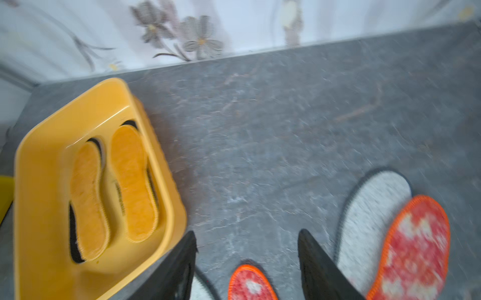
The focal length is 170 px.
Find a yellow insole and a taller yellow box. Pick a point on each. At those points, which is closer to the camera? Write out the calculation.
Yellow insole: at (127, 155), depth ≈ 33.2 cm
Taller yellow box: at (49, 276), depth ≈ 26.5 cm
Depths: 26.5 < 33.2
Closer: taller yellow box
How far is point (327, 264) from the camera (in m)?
0.070
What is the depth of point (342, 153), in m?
0.288
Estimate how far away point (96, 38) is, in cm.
40.8
